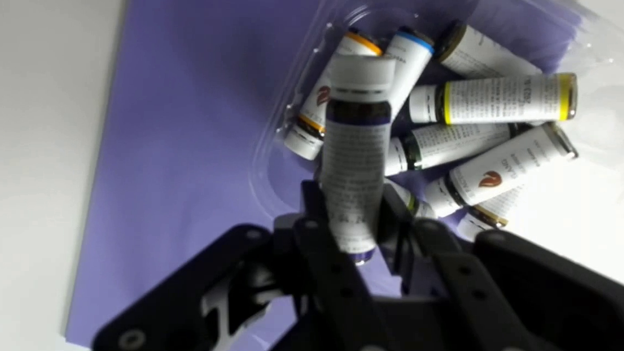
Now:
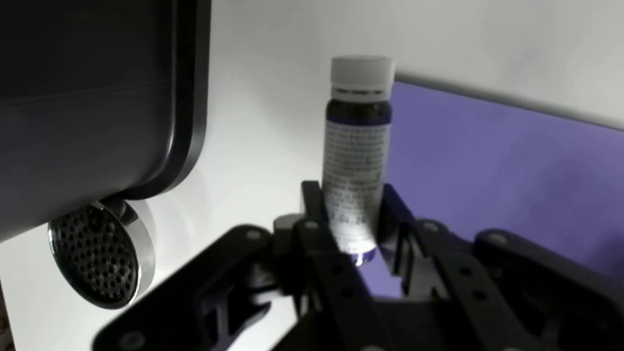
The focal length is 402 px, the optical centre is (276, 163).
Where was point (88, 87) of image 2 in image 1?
out of view
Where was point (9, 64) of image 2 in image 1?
out of view
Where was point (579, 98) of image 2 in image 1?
out of view
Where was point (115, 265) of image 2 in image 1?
out of view
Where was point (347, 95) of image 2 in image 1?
moved
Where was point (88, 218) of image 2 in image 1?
out of view
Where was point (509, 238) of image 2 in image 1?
on the gripper
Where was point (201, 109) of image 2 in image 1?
out of view
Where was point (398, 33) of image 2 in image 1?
out of view
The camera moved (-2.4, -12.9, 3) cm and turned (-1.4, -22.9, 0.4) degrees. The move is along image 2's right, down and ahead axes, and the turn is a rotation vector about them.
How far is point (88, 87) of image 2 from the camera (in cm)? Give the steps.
Match in image 1: out of view, so can't triangulate
Depth ≈ 19.5 cm
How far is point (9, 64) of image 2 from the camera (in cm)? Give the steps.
Match in image 1: out of view, so can't triangulate
Depth ≈ 16.3 cm
